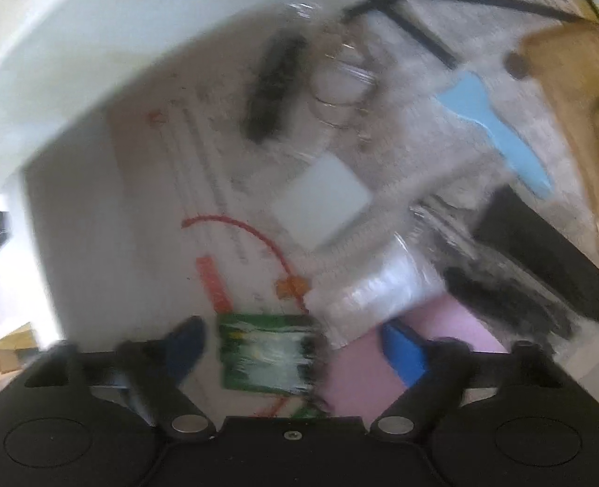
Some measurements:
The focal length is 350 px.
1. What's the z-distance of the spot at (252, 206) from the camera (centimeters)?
18.5 cm
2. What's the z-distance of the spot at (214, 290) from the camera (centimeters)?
18.6 cm
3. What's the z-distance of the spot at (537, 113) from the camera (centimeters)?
16.0 cm
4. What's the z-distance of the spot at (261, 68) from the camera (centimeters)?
18.8 cm
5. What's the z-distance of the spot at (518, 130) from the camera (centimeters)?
16.1 cm
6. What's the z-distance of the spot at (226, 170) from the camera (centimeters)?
18.8 cm
